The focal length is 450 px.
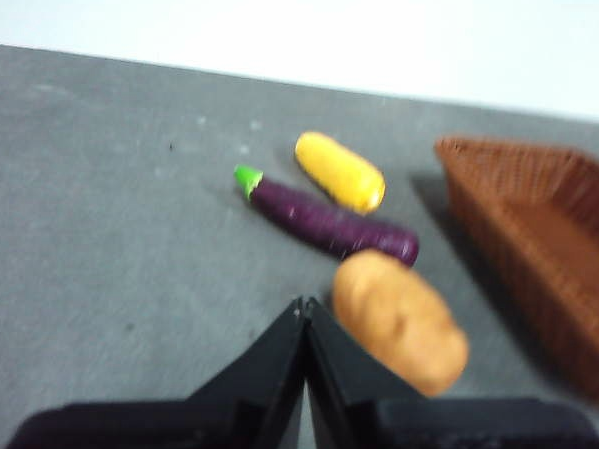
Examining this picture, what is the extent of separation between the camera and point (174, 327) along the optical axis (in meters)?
0.280

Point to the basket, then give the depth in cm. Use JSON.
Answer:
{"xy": [547, 231], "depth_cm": 45.5}

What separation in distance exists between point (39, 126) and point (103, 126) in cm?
5.9

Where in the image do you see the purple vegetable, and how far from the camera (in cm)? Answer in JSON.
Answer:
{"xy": [327, 219], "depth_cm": 35.9}

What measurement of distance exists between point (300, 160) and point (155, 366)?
287mm

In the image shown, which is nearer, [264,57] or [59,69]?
[59,69]

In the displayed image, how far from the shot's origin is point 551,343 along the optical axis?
0.310 meters

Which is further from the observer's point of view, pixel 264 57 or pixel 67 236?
pixel 264 57

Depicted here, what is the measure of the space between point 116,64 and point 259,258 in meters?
0.460

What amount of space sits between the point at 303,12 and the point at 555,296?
558mm

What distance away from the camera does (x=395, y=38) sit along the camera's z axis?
0.720 meters

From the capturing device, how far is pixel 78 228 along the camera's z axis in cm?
34.2

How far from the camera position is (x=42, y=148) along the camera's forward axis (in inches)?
16.85

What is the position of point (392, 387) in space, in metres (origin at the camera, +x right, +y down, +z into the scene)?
(0.017, 0.029, 0.082)

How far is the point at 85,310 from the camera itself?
28.0cm

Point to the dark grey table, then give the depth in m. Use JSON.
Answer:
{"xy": [108, 210], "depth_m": 0.366}

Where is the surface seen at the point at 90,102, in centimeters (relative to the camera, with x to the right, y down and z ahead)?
(-24.4, -14.3, 53.5)

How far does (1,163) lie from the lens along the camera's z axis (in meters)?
0.396

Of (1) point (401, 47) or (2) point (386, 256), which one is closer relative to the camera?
(2) point (386, 256)

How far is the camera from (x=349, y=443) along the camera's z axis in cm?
7.2

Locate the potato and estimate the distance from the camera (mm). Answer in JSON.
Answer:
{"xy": [402, 321], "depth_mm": 242}

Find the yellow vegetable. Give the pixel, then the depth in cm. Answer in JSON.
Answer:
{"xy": [339, 171], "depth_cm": 43.2}
